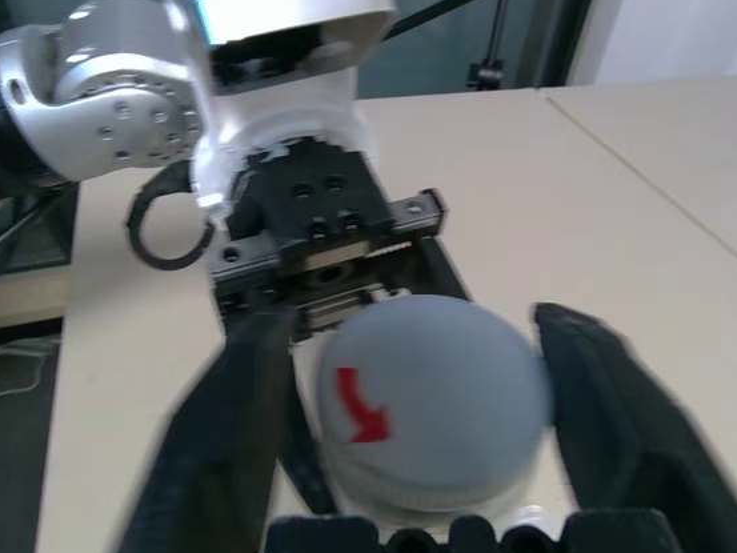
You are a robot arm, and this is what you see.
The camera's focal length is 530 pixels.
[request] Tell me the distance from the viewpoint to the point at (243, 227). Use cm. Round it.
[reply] Approximately 17 centimeters.
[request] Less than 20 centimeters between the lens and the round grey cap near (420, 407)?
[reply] yes
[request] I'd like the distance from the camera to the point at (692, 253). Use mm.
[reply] Around 526 millimeters.
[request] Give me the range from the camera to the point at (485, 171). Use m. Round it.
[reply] 0.63 meters, roughly.
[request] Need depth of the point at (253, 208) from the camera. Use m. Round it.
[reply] The point at (253, 208) sits about 0.17 meters away.
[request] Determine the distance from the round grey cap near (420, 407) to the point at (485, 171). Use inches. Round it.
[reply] It's about 22 inches.
